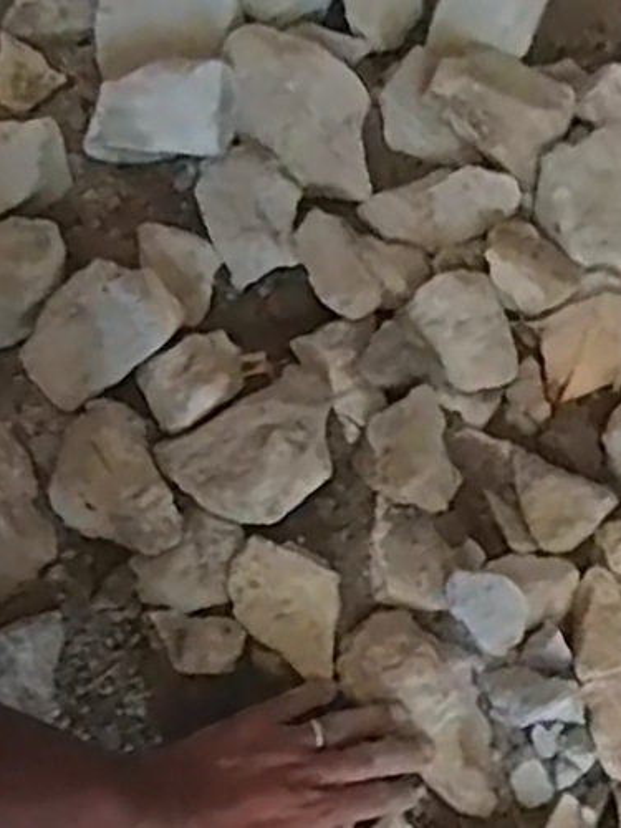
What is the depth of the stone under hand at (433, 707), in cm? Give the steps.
Opposite edges: (349, 635), (497, 803)
Real size ~ 13.8 cm
Size in the image = sqrt((497 - 349)**2 + (803 - 635)**2) = 224 px
Focal length ~ 1020 px
Depth = focal length * real size / size in the image = 1020 * 13.8 / 224 = 62.8 cm
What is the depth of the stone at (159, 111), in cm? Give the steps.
Opposite edges: (89, 122), (235, 121)
Real size ~ 10.9 cm
Size in the image = sqrt((235 - 89)**2 + (122 - 121)**2) = 146 px
Depth = focal length * real size / size in the image = 1020 * 10.9 / 146 = 76.2 cm
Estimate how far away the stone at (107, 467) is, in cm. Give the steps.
Opposite edges: (115, 401), (115, 543)
Real size ~ 9.1 cm
Size in the image = 543 - 401 = 142 px
Depth = focal length * real size / size in the image = 1020 * 9.1 / 142 = 65.4 cm
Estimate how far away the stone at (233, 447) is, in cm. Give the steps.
Opposite edges: (167, 477), (327, 382)
Real size ~ 12.2 cm
Size in the image = sqrt((327 - 167)**2 + (477 - 382)**2) = 186 px
Depth = focal length * real size / size in the image = 1020 * 12.2 / 186 = 66.9 cm
